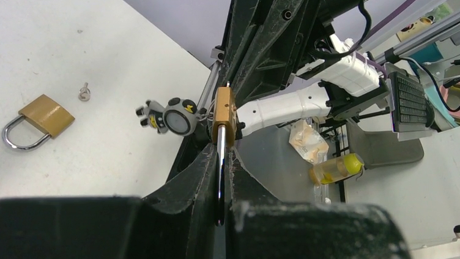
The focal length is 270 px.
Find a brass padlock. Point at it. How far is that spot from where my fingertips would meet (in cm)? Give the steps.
Where the fingertips would meet: pixel (221, 151), depth ≈ 14.9 cm
Brass padlock: pixel (42, 112), depth ≈ 44.1 cm
Ahead = object depth − fingertip depth = 44.1 − 14.9 = 29.2 cm
Right of the fingertips ≈ -31.2 cm
Down from the fingertips ≈ -3.0 cm
Total distance = √(ahead² + right² + down²) = √(29.2² + (-31.2)² + (-3.0)²) = 42.8 cm
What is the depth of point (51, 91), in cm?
48.2
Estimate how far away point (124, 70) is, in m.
0.607
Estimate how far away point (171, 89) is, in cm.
67.7
